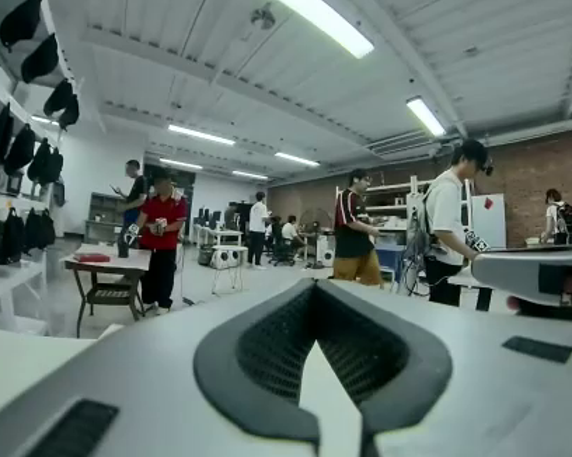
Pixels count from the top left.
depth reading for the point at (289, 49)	1.76m
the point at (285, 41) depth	1.64m
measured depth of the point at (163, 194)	1.92m
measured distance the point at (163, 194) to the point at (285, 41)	1.97m
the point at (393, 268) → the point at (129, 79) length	4.41m
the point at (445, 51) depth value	1.35m
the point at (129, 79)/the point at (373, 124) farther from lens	The point at (373, 124)
